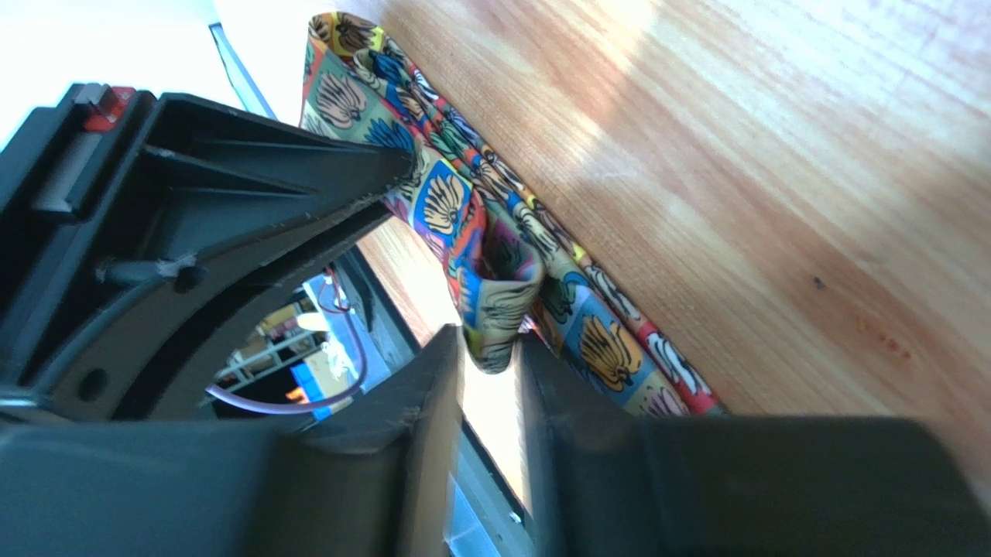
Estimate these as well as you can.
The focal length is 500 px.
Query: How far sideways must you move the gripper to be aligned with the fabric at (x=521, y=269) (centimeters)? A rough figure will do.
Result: 1 cm to the right.
